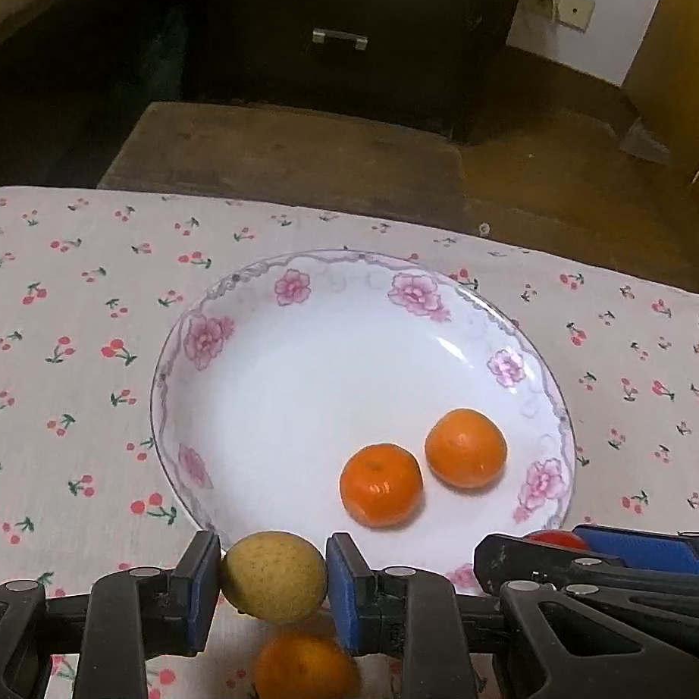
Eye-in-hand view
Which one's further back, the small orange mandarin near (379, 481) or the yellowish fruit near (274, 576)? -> The small orange mandarin is further away.
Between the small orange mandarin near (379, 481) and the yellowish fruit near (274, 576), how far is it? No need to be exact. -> Straight line: 3 inches.
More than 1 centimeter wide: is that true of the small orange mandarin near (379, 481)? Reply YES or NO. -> YES
